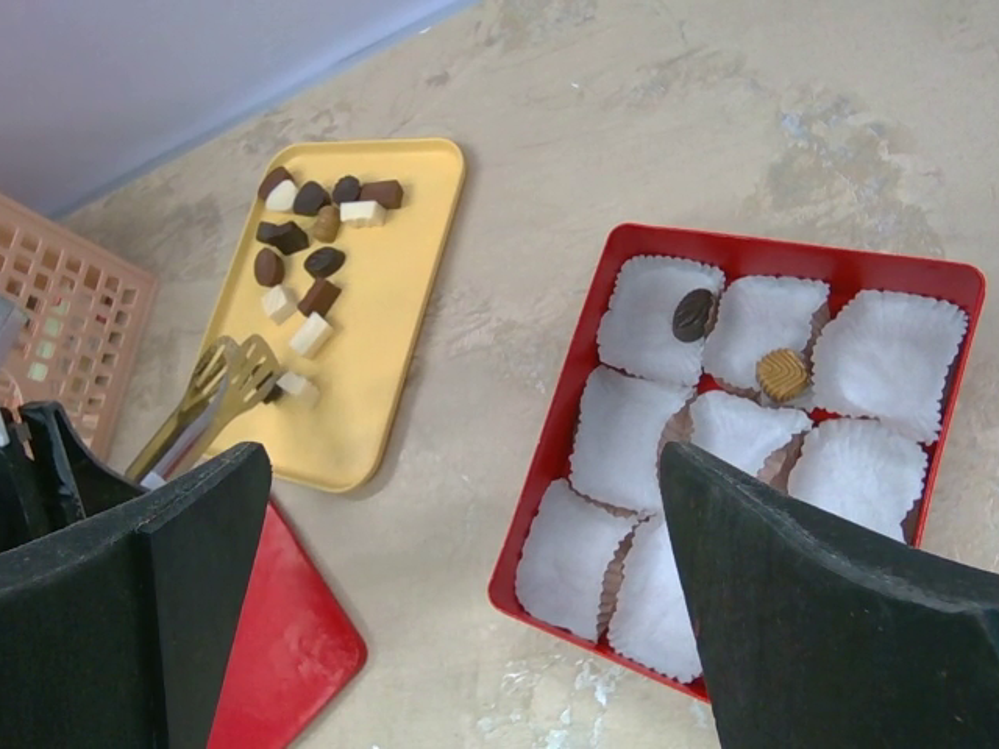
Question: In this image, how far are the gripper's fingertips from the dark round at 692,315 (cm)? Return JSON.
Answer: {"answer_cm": 31.8}

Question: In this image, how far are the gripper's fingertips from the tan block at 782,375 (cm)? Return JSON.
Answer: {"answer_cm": 30.5}

